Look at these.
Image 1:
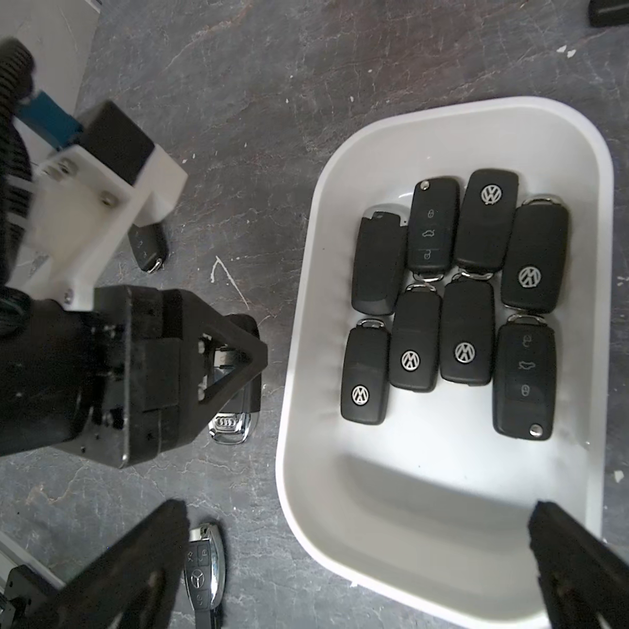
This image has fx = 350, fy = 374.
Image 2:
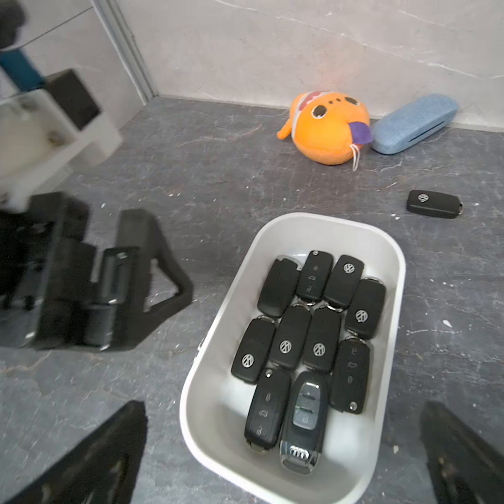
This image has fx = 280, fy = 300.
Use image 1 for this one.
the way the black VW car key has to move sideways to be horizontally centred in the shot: left.
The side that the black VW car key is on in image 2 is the right.
